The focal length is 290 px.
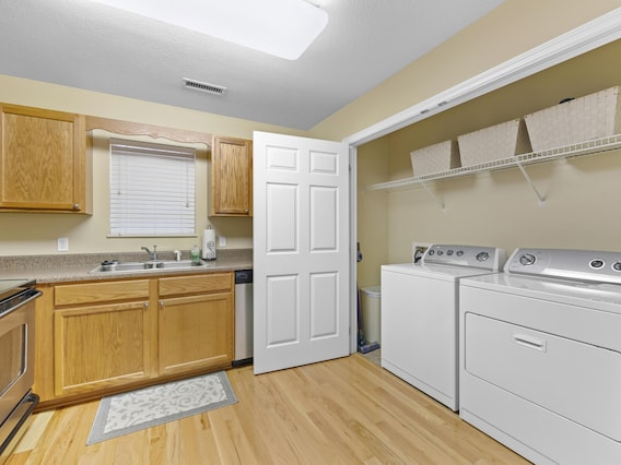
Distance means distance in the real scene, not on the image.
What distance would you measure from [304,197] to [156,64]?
1.51m

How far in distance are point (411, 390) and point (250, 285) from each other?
149cm

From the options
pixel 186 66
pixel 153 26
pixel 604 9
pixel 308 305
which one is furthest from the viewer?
pixel 308 305

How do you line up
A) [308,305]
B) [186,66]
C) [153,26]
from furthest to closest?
[308,305]
[186,66]
[153,26]

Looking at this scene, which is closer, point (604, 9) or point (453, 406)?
point (604, 9)

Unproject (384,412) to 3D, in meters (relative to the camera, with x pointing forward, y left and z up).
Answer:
(1.91, -0.48, -1.18)

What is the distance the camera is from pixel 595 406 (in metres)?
1.31

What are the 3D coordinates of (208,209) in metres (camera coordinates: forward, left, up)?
(2.92, 1.06, 0.24)

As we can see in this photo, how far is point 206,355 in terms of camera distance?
228 cm

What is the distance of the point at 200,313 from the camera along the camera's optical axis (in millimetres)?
2260

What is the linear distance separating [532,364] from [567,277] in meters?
0.57

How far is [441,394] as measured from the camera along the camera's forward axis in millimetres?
2001

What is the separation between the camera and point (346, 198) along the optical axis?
2761 millimetres

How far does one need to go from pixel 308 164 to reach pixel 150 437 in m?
2.23

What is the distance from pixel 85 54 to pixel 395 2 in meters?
2.06

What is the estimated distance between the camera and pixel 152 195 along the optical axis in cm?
272

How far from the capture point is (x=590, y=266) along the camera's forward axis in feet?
5.47

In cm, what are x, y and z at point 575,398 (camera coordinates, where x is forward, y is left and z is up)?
(136, -119, -75)

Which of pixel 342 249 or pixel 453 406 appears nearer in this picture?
pixel 453 406

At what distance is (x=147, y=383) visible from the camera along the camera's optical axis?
2099 millimetres

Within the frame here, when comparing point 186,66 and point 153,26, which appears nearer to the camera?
point 153,26

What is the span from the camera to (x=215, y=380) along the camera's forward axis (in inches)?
88.0

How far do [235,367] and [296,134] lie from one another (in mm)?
2654
